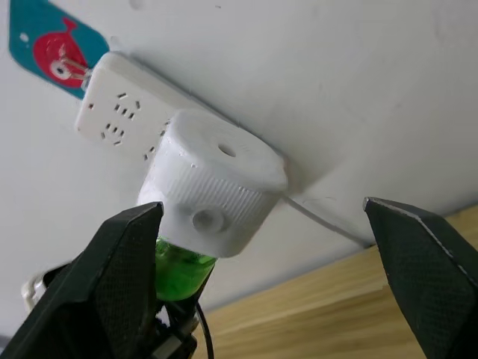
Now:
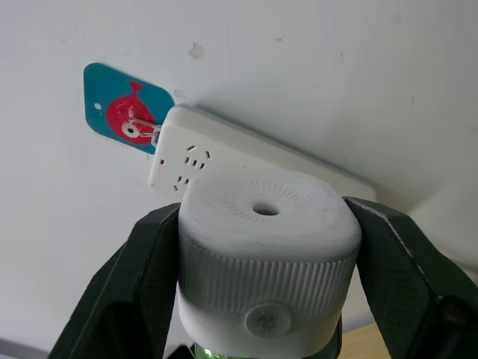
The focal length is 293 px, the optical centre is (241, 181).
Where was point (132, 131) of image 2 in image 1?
[62, 71]
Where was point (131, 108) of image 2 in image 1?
[62, 47]
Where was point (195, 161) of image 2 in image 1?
[125, 110]
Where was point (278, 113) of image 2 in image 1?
[208, 77]
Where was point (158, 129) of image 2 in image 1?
[90, 74]
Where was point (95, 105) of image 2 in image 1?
[22, 35]
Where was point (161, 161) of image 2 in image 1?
[90, 106]
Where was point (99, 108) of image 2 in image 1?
[26, 40]
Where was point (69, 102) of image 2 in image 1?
out of view
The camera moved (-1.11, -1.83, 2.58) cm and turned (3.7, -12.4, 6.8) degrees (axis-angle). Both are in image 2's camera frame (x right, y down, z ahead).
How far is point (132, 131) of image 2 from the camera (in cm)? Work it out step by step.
Match in image 1: (62, 71)
Lens distortion: too large to triangulate
Depth by eye ≈ 25.2 cm
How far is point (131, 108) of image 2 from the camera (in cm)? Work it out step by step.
Match in image 1: (62, 47)
Lens distortion: too large to triangulate
Depth by eye ≈ 23.6 cm
